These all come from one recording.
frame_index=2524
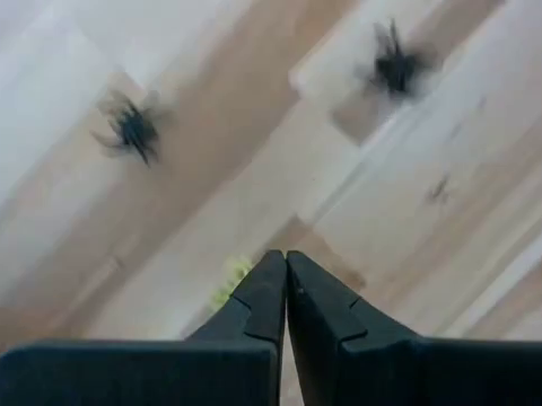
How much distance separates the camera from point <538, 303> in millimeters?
160 millimetres.
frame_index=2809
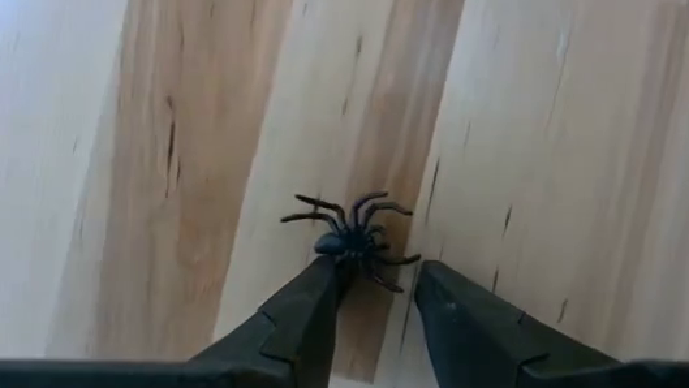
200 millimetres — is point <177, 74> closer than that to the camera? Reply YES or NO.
YES.
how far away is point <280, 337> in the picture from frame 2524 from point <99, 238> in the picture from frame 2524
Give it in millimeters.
131 millimetres.
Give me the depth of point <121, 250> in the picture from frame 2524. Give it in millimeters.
163 millimetres.
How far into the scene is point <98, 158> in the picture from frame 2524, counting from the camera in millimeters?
163 millimetres.
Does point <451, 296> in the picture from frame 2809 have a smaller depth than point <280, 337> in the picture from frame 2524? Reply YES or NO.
NO.
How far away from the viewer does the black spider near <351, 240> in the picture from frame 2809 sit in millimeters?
93 millimetres.
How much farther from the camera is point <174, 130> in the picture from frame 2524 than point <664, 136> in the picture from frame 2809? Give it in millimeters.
74 millimetres.
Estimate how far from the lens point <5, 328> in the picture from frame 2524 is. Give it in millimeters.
165 millimetres.
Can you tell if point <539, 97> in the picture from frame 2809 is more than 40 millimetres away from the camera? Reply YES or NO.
YES.
